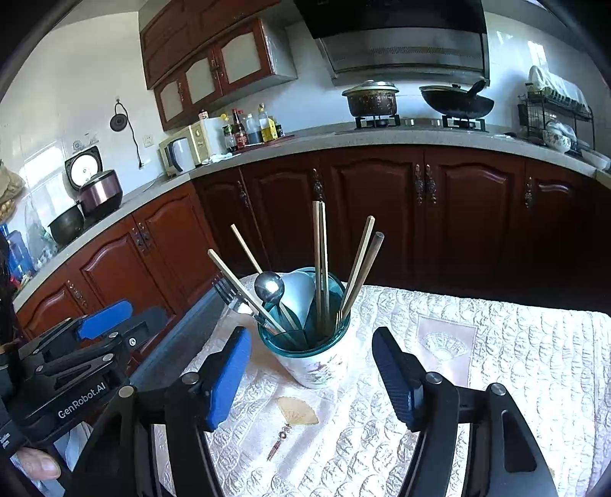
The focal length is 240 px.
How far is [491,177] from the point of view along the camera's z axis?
1.890 ft

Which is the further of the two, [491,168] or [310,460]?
[491,168]

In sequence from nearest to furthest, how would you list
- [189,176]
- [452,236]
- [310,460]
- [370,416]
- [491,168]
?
[310,460] < [370,416] < [491,168] < [452,236] < [189,176]

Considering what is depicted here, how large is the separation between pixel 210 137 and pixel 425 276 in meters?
1.432

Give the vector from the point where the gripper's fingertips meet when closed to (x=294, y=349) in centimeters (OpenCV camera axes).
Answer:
(-1.7, 6.4, 16.8)

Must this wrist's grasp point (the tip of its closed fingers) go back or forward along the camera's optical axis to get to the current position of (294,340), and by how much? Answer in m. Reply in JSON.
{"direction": "forward", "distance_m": 0.174}

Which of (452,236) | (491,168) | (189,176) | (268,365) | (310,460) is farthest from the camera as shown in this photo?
(189,176)

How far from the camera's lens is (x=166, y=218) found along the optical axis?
1.066m

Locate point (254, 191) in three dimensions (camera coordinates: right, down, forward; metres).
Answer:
(-0.253, -0.380, 1.055)

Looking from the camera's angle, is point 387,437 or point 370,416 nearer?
point 387,437

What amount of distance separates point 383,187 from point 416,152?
0.606 feet

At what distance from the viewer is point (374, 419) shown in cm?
26.1

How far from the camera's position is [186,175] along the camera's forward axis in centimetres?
112.7

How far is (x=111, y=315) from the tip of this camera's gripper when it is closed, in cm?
16.4

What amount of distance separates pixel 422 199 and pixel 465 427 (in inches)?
29.56

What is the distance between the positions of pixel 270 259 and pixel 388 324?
39.61 inches

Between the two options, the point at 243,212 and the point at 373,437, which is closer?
the point at 373,437

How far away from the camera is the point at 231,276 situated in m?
0.238

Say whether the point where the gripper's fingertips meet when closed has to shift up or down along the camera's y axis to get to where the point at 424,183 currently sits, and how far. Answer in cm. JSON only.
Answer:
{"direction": "up", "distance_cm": 34.9}

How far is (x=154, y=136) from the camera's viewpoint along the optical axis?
128.9 centimetres

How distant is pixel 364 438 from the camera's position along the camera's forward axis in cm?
24.2

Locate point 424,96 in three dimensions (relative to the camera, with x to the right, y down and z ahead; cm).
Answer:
(50.1, -74.6, 70.6)

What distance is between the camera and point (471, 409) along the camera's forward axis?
0.061m

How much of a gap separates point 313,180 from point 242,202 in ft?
1.354

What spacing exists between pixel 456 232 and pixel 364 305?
2.088ft

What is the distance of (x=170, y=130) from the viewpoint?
1.396m

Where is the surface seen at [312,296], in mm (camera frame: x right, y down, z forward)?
(8, 34, 330)
